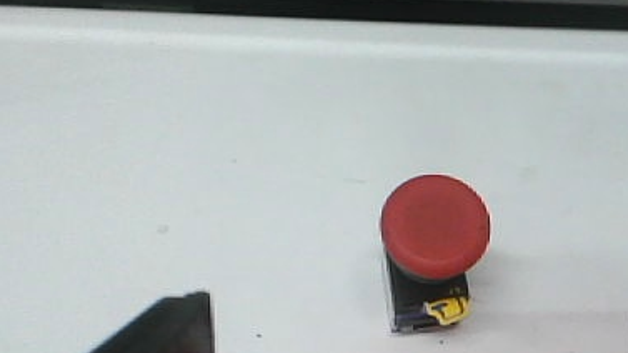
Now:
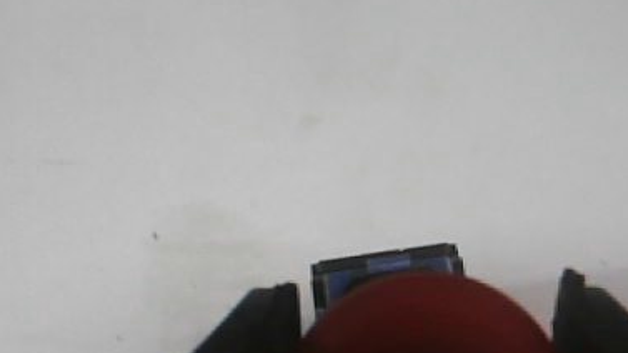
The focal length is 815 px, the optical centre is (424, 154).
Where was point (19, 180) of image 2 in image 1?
[326, 191]
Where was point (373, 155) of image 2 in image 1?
[576, 202]
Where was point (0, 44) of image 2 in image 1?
[318, 101]
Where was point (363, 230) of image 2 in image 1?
[568, 255]
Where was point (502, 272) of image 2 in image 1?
out of view
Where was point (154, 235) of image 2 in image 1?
hidden
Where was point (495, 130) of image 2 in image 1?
out of view
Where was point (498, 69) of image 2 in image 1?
out of view
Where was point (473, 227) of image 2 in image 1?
out of view
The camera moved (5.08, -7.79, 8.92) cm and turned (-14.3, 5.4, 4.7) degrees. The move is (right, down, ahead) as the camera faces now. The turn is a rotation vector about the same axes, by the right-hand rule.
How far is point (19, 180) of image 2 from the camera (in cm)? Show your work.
Match in image 1: (326, 191)
Lens distortion: small
Corrected for the turn = (326, 191) rotated by (14.3, -5.4, -4.7) degrees = (239, -4)
Disparity in x = 239 - 19 = 220 px
Pixels from centre = 239 - 424 = -185 px
Depth = (focal length * move right - pixels from centre * move ahead) / disparity = (815 * 5.08 - (-185) * 8.92) / 220 = (4140.2 - (-1650.2)) / 220 = 5790.4 / 220 = 26.3 cm
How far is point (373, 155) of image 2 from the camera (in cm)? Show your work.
Match in image 1: (576, 202)
Lens distortion: small
Corrected for the turn = (576, 202) rotated by (14.3, -5.4, -4.7) degrees = (494, -12)
Disparity in y = -12 - 155 = -167 px
Pixels from centre = -12 - 154 = -166 px
Depth = (focal length * move down - pixels from centre * move ahead) / disparity = (815 * (-7.79) - (-166) * 8.92) / (-167) = (-6348.85 - (-1480.72)) / (-167) = -4868.13 / (-167) = 29.2 cm
